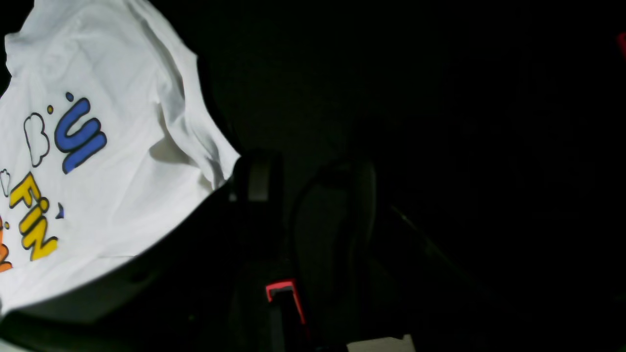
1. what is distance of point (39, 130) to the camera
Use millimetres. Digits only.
318
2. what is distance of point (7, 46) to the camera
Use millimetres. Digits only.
327
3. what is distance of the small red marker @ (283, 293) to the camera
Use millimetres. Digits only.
238
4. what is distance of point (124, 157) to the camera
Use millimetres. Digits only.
282
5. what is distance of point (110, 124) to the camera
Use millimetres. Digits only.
289
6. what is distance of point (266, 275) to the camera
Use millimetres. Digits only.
246
